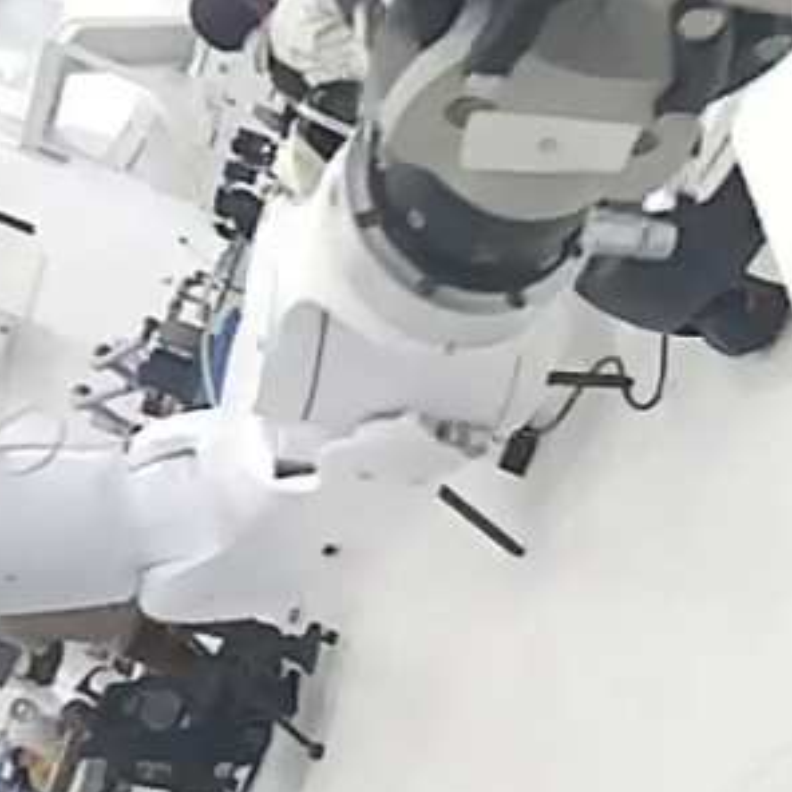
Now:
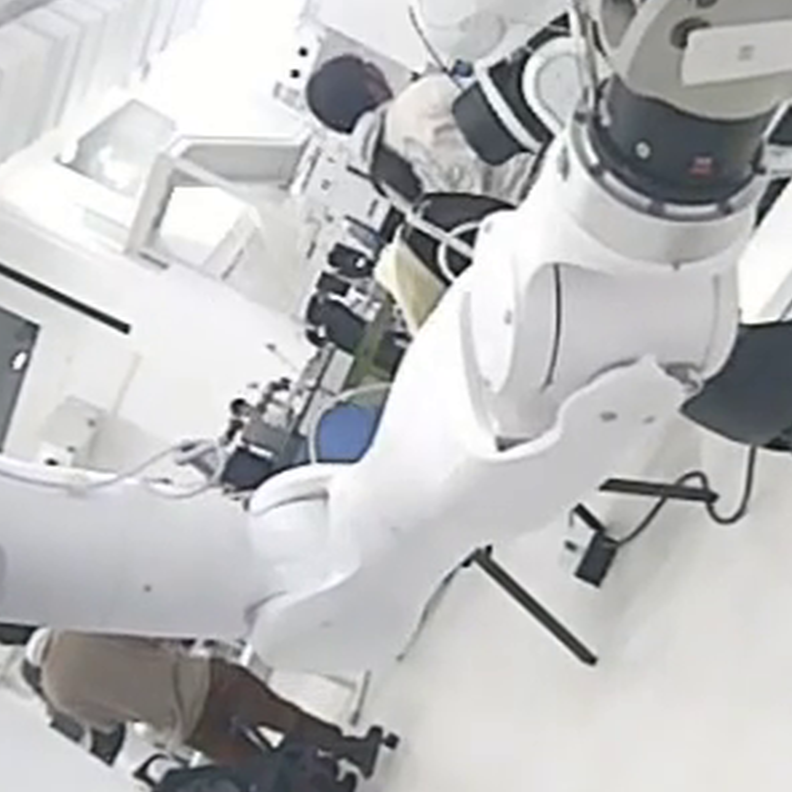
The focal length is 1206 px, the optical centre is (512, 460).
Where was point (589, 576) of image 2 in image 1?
[513, 466]
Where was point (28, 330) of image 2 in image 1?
out of view
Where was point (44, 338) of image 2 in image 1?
out of view
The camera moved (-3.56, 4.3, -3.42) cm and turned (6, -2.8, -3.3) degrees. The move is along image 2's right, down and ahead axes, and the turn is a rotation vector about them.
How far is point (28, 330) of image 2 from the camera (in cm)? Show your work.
Same point in image 1: out of view, so can't triangulate
Depth ≈ 504.5 cm
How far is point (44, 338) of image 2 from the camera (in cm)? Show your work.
Same point in image 1: out of view, so can't triangulate
Depth ≈ 502.2 cm
